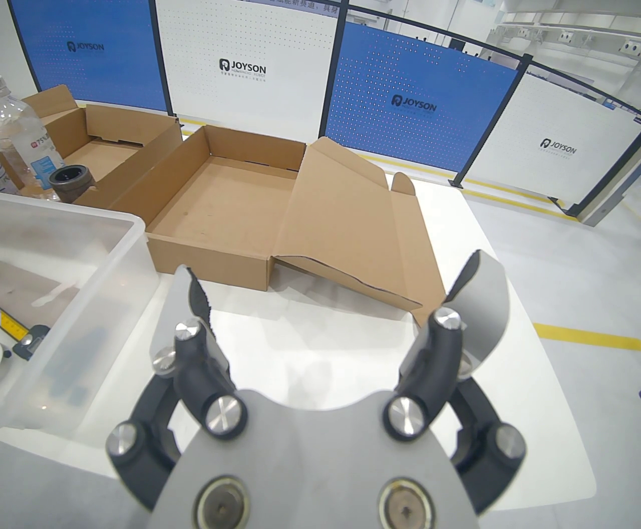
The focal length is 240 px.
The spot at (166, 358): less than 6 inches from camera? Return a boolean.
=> True
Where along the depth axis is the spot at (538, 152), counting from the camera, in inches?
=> 83.6
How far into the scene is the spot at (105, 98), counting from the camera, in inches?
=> 87.4
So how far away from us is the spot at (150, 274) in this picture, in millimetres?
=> 272
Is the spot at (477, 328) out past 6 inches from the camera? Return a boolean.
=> False
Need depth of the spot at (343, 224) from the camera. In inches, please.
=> 14.6
